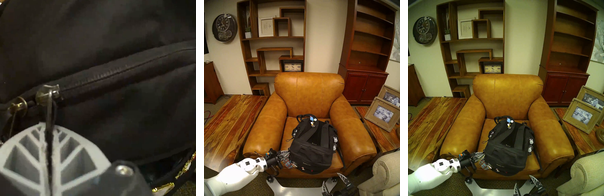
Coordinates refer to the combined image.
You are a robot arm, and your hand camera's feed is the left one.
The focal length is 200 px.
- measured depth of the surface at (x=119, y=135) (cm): 14
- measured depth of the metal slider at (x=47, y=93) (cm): 12
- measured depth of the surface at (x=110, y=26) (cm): 13
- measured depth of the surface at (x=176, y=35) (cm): 14
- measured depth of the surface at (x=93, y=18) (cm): 13
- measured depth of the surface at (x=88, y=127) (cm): 13
